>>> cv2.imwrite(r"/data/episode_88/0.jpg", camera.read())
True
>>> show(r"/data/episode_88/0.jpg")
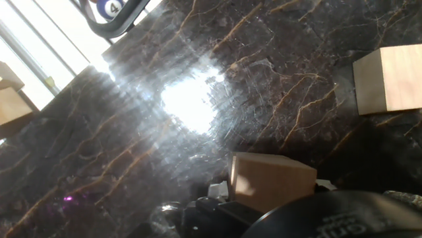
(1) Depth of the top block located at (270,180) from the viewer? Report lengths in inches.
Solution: 7.2 in.
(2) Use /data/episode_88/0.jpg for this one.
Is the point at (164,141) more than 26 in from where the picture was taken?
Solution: No.
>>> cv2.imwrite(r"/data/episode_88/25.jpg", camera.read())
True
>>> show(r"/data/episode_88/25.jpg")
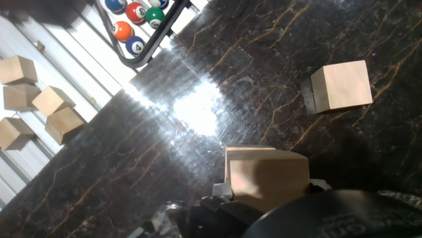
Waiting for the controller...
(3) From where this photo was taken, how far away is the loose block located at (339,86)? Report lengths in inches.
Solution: 13.4 in.
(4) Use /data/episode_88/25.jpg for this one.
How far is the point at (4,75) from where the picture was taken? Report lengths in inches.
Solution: 14.7 in.
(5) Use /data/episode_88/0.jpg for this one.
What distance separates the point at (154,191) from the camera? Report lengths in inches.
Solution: 11.1 in.
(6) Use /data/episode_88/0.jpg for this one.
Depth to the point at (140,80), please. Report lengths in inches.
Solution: 11.2 in.
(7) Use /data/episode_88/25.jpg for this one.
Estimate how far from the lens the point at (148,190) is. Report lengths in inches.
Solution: 15.3 in.
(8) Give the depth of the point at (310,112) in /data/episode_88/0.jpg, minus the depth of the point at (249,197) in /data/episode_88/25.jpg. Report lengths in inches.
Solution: 4.2 in.
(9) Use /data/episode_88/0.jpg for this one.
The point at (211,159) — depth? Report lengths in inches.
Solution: 11.1 in.
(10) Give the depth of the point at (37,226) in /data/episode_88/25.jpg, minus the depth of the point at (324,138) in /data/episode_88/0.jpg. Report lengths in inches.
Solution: 4.2 in.
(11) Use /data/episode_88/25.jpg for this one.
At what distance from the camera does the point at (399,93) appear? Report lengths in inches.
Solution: 15.3 in.
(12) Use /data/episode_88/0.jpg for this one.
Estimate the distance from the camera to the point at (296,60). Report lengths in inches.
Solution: 11.2 in.
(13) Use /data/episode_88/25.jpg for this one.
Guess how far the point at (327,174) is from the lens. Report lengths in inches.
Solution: 15.1 in.
